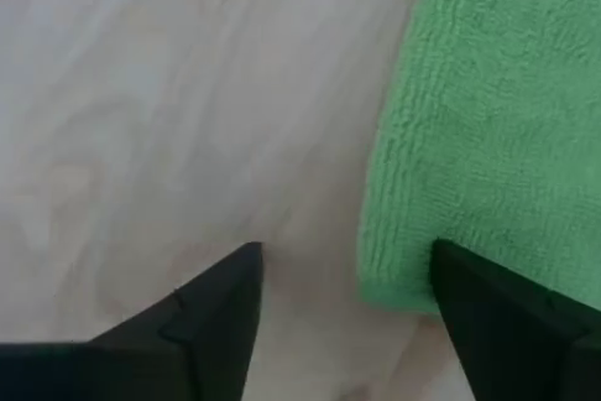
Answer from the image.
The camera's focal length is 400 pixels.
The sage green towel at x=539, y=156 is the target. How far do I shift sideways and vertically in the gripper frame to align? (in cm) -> 5.2 centimetres right, then 2.7 centimetres up
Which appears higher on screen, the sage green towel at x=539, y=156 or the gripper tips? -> the sage green towel at x=539, y=156
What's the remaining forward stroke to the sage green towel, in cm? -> 0.9 centimetres
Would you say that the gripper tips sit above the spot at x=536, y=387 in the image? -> yes
